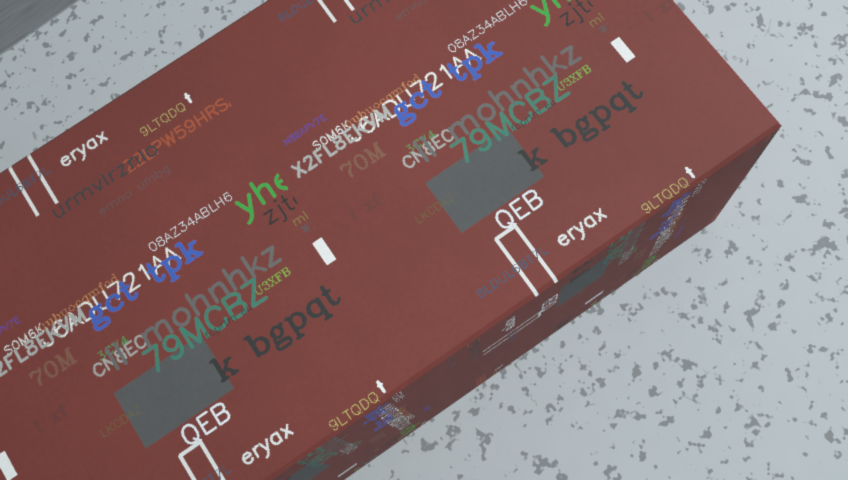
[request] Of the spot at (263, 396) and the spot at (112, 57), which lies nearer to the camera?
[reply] spot at (263, 396)
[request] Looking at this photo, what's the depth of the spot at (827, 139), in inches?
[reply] 10
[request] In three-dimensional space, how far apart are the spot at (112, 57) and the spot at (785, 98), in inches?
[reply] 7
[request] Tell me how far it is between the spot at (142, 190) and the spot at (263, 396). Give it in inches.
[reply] 2
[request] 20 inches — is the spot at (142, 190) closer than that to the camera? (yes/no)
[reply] yes
